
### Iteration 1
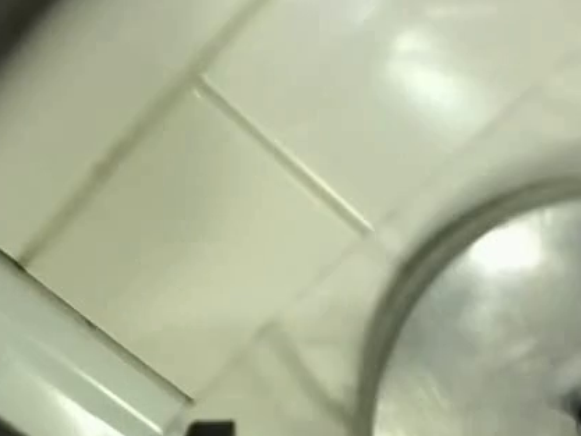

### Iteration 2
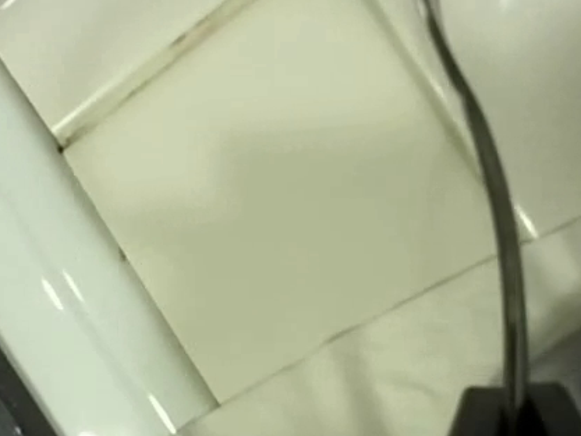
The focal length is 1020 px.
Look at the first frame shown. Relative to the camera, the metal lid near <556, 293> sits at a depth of thirty-three centimetres.
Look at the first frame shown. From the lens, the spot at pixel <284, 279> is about thirty-four centimetres away.
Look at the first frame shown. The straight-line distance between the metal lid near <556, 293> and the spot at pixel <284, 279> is nine centimetres.
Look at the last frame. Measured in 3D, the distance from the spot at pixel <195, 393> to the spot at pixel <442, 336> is six centimetres.
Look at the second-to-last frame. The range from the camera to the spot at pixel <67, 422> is thirty-three centimetres.
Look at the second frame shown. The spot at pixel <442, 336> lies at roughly twenty-two centimetres from the camera.
